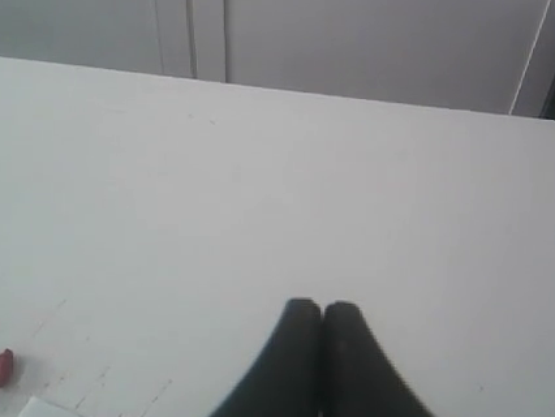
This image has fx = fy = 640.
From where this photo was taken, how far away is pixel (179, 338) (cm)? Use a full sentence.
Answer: Measured from the camera, pixel (179, 338) is 48.8 cm away.
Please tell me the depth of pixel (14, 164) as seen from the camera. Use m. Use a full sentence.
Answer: The depth of pixel (14, 164) is 0.622 m.
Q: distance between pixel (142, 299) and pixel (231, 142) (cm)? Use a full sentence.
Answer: The distance from pixel (142, 299) to pixel (231, 142) is 19.9 cm.
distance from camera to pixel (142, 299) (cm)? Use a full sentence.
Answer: Along the camera's viewing axis, pixel (142, 299) is 51.3 cm out.
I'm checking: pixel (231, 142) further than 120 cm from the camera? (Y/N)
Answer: N
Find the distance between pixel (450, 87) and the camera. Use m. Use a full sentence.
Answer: Seen from the camera, pixel (450, 87) lies at a depth of 0.889 m.
